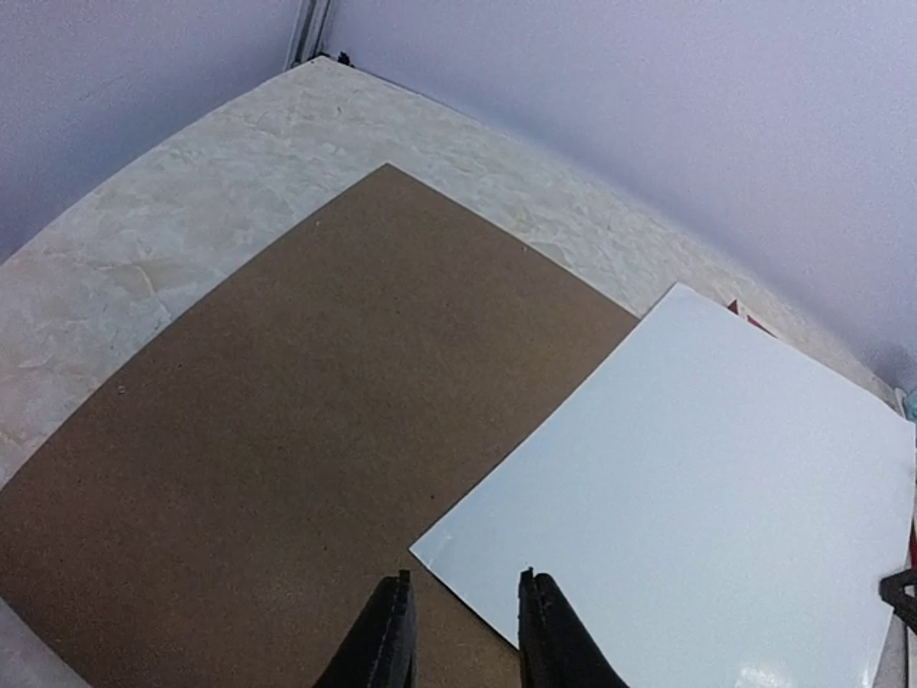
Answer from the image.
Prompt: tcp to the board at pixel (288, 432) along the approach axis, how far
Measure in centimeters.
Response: Roughly 13.1 cm.

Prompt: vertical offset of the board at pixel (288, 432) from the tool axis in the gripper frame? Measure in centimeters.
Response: 5.5 cm down.

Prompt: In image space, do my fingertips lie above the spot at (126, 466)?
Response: No.

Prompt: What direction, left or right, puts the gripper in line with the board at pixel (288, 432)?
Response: Left.

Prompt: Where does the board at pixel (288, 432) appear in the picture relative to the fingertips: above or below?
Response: Above.

